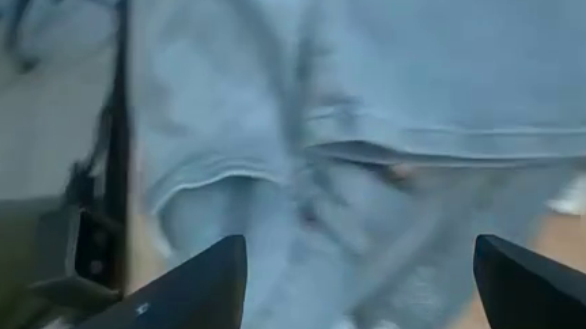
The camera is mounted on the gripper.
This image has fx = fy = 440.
Question: my fingertips and the grey-blue garment at x=442, y=52, less than 30 cm apart?
Answer: Yes.

